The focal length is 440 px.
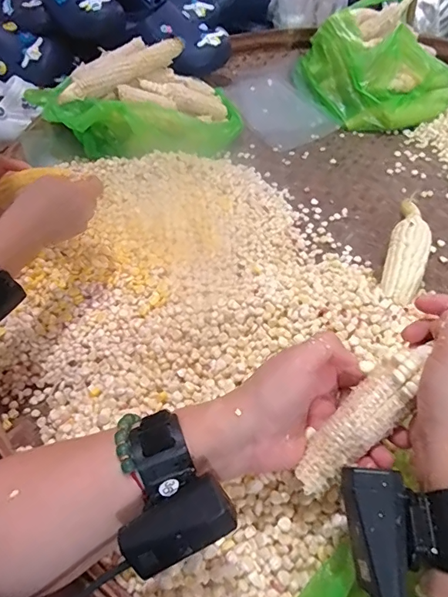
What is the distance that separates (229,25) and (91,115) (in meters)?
0.57

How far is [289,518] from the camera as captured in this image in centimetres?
35.6

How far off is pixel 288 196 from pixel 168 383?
378 mm

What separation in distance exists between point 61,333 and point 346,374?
1.052ft

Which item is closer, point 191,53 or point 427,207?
point 427,207

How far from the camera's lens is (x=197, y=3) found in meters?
0.92

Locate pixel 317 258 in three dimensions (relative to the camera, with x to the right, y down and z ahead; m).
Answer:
(0.126, -0.054, 0.598)

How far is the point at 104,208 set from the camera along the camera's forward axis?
0.64 meters

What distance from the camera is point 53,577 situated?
28.4cm

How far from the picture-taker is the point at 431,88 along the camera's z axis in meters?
0.86

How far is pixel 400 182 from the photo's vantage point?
2.370 feet

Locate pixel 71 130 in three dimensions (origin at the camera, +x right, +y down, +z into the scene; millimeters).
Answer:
(-273, -301, 771)

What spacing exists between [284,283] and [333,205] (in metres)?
0.22

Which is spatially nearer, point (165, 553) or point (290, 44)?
point (165, 553)

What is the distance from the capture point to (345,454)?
31.5 centimetres

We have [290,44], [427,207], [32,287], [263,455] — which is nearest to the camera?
[263,455]

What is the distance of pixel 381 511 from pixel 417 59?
840 millimetres

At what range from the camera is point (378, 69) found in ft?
2.72

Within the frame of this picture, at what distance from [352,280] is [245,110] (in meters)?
0.55

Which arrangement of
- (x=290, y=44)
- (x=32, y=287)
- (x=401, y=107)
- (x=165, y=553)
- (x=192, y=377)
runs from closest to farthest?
(x=165, y=553) → (x=192, y=377) → (x=32, y=287) → (x=401, y=107) → (x=290, y=44)

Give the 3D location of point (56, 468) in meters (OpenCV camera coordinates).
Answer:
(-0.115, 0.116, 0.298)

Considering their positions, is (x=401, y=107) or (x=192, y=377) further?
(x=401, y=107)

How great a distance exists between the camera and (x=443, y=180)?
72.7cm
